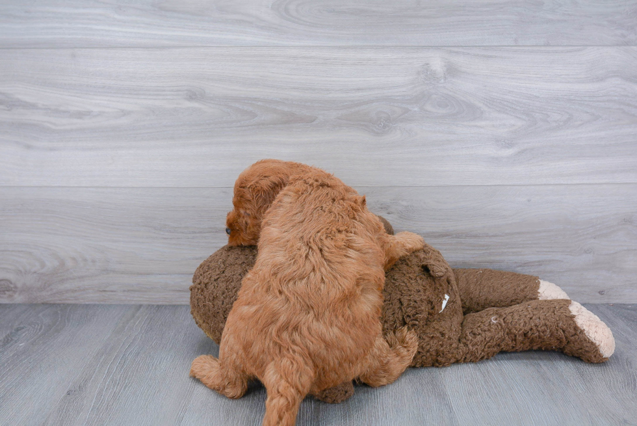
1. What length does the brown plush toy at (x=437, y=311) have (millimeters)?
Roughly 550 millimeters at its longest.
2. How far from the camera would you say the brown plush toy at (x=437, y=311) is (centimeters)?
It's roughly 80.0 centimeters from the lens.
